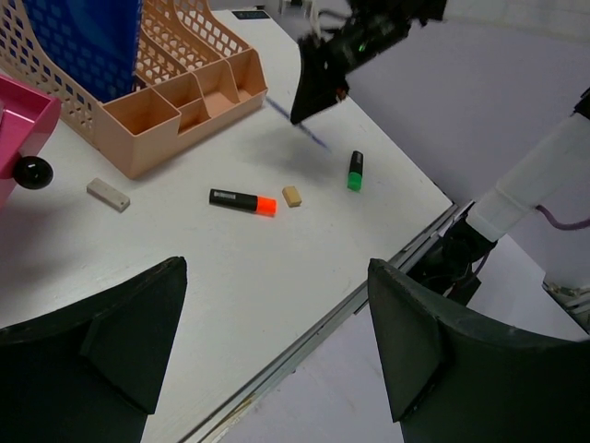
- Say the depth of the point at (511,15). (Unit: cm) Roughly is fine.
- From where the picture was taken, the point at (511,15) is about 40 centimeters away.
- The point at (304,424) vs the point at (486,233), which is nearer the lens?
- The nearer to the camera, of the point at (304,424) and the point at (486,233), is the point at (304,424).
- Distance, the point at (511,15) to the point at (486,233) in cm? Roughly is fine.
- From the point at (511,15) to the point at (486,233) it is 28 centimeters.
- How far do you reckon the point at (17,314) is from the point at (387,59) in cm? Roughly is fine.
- The straight-line distance between the point at (17,314) and the point at (387,59) is 83 centimeters.
- How far does the point at (188,145) lie from the point of view of this shot in cm? Roughly is fine.
- Looking through the camera, the point at (188,145) is about 59 centimeters away.
- Kindly provide the distance between the point at (304,424) and the point at (188,145). (Unit: cm) Roughly is fine.
- The point at (304,424) and the point at (188,145) sit about 44 centimeters from each other.
- From where this photo was taken, how far away is the point at (379,216) in cm? Roughly is fine.
- The point at (379,216) sits 68 centimeters from the camera.
